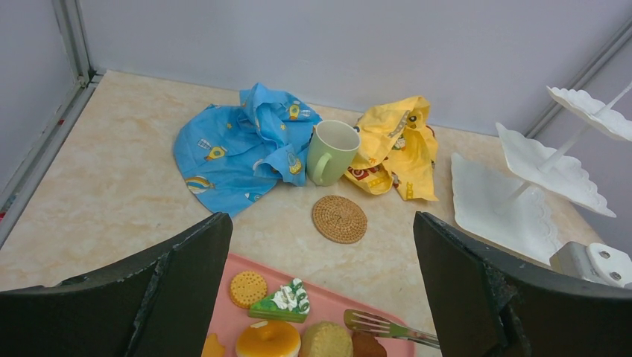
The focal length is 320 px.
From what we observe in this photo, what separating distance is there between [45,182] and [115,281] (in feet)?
1.649

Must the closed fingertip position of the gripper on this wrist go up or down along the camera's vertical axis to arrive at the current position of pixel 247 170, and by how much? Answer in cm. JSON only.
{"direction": "up", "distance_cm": 3.3}

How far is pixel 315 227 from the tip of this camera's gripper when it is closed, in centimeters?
38.3

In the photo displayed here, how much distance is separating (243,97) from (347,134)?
0.679ft

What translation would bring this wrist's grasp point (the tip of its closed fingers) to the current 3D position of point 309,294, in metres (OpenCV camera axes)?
(-0.016, 0.140, 0.291)

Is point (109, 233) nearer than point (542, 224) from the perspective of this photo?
Yes

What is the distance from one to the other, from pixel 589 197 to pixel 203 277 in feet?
2.258

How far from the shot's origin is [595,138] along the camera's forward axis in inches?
32.70

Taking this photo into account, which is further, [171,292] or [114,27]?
[114,27]

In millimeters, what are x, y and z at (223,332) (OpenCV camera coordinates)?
(-114, 181, 374)

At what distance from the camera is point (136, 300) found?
75 millimetres

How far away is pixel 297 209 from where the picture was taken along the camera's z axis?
0.543 meters

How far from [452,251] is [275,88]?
0.718 m

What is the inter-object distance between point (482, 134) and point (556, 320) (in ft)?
3.269

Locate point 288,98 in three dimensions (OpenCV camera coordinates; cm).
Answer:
(-6.7, -16.6, 66.8)

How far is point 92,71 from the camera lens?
659 mm

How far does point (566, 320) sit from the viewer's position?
0.183 ft

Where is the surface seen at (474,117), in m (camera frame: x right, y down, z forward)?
(0.444, -0.179, 0.928)

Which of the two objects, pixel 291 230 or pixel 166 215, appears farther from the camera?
pixel 291 230

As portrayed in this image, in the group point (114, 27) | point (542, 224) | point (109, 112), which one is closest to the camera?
point (109, 112)

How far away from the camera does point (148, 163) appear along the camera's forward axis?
20.39 inches

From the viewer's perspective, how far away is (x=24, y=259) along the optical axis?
0.370 m

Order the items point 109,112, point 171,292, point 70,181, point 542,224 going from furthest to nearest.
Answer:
point 542,224
point 109,112
point 70,181
point 171,292

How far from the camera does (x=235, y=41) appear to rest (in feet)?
2.206

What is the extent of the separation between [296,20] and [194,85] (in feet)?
0.850

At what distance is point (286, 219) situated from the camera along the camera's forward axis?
52.1cm

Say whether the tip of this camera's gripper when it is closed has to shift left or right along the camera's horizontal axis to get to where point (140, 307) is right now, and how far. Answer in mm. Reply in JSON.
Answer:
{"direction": "left", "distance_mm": 43}
